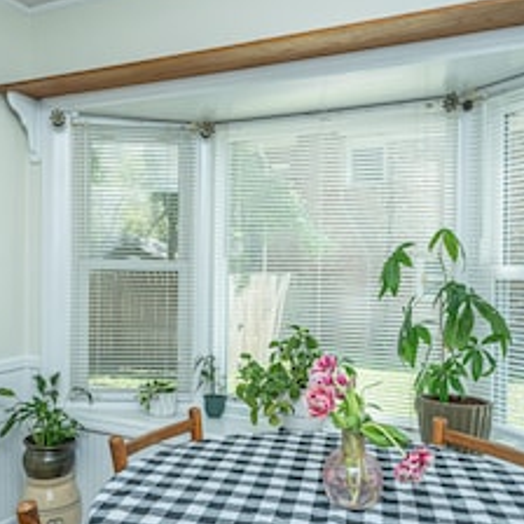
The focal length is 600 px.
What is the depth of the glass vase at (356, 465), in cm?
133.4
